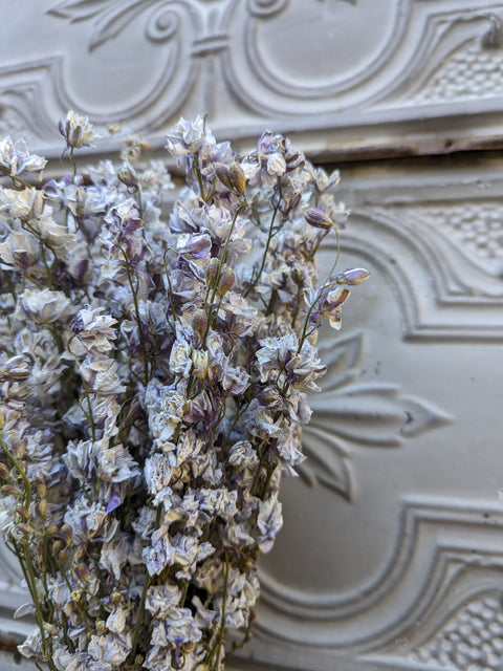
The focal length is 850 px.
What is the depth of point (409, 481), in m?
0.705
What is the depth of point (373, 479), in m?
0.715
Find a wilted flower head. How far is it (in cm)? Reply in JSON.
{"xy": [78, 131], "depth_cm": 60.2}
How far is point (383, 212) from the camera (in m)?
0.767
